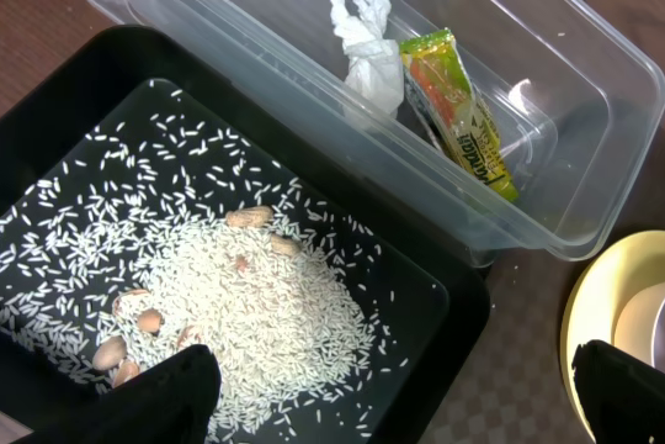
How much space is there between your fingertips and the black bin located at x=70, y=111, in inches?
9.3
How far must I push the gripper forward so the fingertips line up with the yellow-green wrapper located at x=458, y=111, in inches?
8.4
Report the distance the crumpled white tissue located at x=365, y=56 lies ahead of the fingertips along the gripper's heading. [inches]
8.0
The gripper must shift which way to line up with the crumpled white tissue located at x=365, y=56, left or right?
left
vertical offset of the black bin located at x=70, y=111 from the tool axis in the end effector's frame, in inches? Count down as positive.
-1.2
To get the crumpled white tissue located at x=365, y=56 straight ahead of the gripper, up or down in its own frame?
up
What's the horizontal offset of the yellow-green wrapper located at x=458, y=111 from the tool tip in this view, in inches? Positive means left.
-1.8
